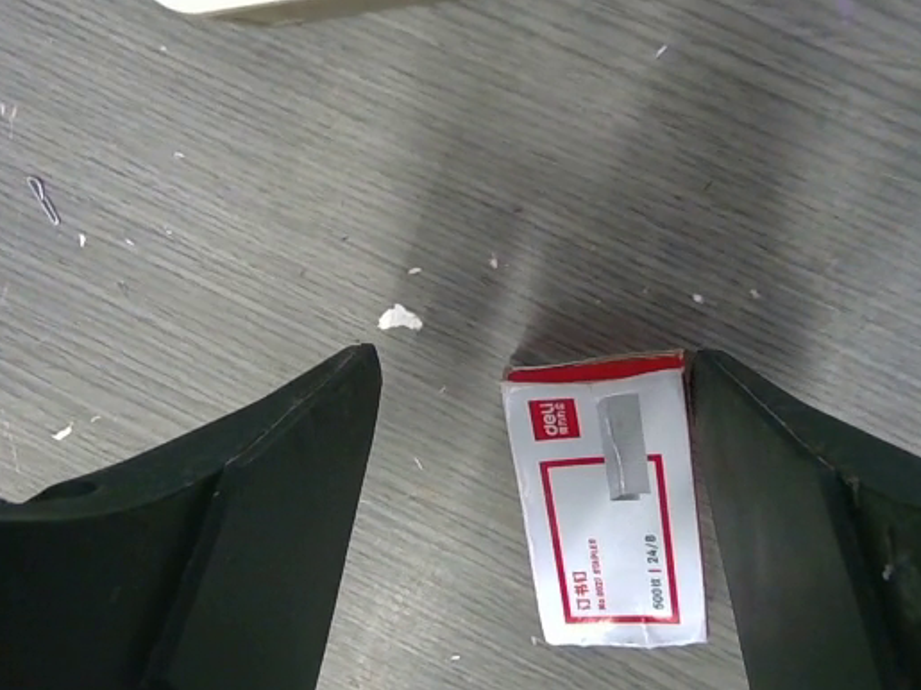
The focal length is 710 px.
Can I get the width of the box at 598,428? 1.5 inches
